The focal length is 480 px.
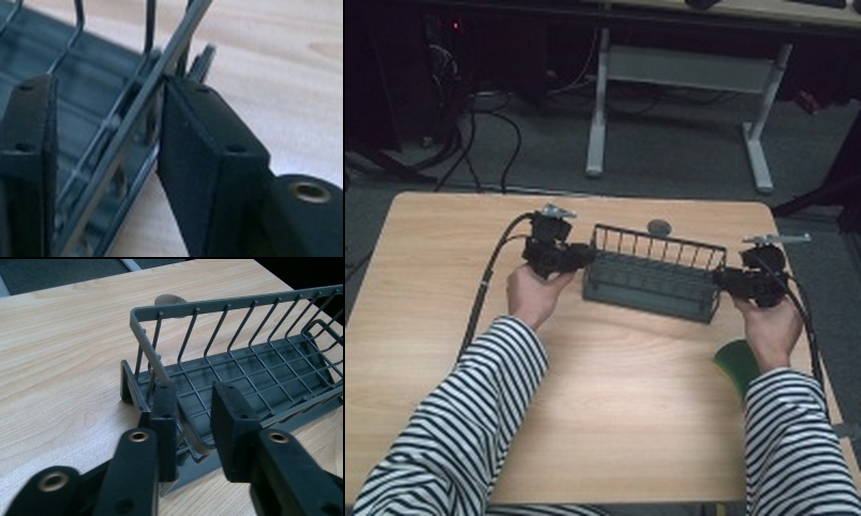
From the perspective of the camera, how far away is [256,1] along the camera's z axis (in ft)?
0.78

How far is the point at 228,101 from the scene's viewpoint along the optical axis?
0.21 meters

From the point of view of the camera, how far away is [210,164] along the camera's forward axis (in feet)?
0.26

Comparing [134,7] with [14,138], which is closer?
[14,138]

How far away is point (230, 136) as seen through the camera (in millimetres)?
82

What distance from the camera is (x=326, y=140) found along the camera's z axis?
210 millimetres

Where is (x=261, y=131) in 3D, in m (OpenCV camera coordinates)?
(0.036, 0.001, 0.210)

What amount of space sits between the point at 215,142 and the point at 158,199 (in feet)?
0.39

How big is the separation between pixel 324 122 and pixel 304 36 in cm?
4.4

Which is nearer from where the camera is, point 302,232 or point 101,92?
point 302,232

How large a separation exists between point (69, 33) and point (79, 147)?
0.166ft

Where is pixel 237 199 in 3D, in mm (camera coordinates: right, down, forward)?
(10, 11, 80)

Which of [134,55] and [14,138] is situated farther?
[134,55]

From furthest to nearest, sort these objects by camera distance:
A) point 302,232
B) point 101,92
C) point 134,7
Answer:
point 134,7, point 101,92, point 302,232

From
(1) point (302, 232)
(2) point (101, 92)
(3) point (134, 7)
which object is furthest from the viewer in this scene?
(3) point (134, 7)

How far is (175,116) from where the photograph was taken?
0.314ft

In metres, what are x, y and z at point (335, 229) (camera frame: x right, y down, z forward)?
(0.021, 0.013, 0.069)

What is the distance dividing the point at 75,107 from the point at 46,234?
4.24 inches

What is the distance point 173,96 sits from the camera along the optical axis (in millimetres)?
96

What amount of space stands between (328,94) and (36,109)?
16.4 centimetres

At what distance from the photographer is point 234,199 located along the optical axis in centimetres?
8.0

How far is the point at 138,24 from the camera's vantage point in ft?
0.75

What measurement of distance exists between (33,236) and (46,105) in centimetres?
2.4
